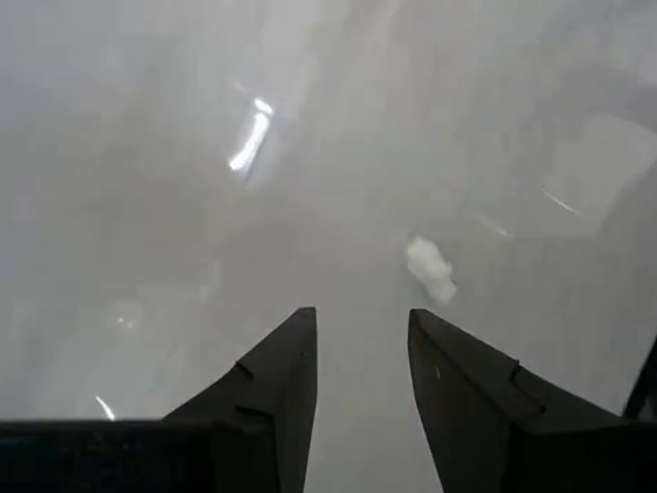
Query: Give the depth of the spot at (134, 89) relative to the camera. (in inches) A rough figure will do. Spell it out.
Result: six inches
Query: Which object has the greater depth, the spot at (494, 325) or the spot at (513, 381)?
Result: the spot at (494, 325)
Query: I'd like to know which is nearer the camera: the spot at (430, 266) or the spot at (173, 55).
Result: the spot at (173, 55)
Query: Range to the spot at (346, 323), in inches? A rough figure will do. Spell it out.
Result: eight inches
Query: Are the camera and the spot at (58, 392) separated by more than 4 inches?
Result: yes
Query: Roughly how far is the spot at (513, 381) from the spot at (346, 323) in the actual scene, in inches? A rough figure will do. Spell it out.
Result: five inches
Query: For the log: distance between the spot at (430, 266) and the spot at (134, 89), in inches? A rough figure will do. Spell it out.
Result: six inches
